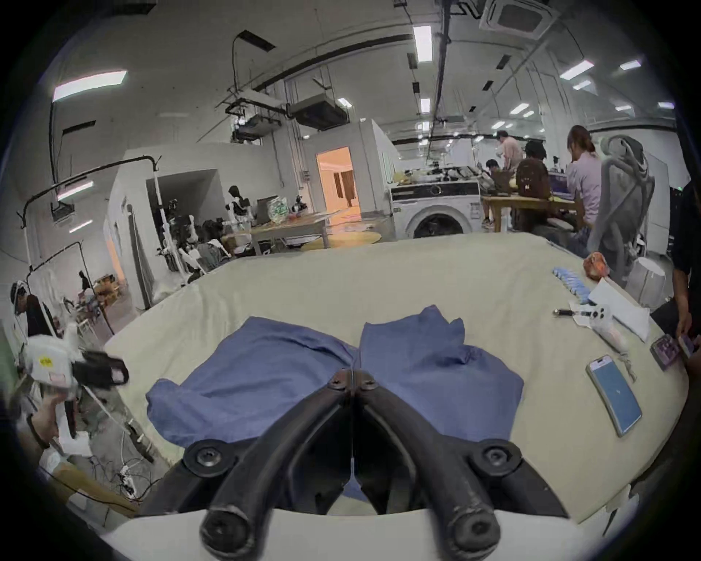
- The spot at pixel column 180, row 382 vs the spot at pixel column 184, row 207, which is nearer the lens?
- the spot at pixel column 180, row 382
- How far is the spot at pixel column 399, row 264 from me, looking through this camera?
- 0.72 m
- Farther one, the spot at pixel column 225, row 162 or the spot at pixel column 233, row 212?
- the spot at pixel column 225, row 162
- How far is the spot at pixel column 458, row 171 from where the picture was taken?
- 1.33 m
- Range to the spot at pixel column 285, row 223?
- 1.35 m
- What distance is there between the spot at pixel column 458, row 171 and the spot at pixel column 233, row 212?
- 3.60 m
- How distant is the spot at pixel column 399, row 264 from the spot at pixel column 184, row 207?
- 6.09 m
- how far is it the spot at pixel column 285, row 223 to the spot at pixel column 225, row 162
- 4.60 m
